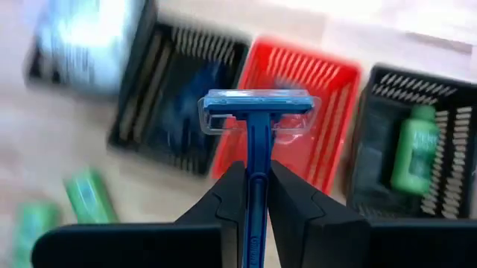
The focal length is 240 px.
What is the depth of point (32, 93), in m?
0.313
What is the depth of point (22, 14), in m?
0.326
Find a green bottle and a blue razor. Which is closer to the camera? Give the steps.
Green bottle: at (414, 149), depth ≈ 26.3 cm
Blue razor: at (256, 112), depth ≈ 9.7 cm
Comparison: 9.7 < 26.3
Answer: blue razor
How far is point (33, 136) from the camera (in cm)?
30.7
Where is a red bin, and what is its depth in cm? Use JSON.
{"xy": [334, 122], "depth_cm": 26.2}
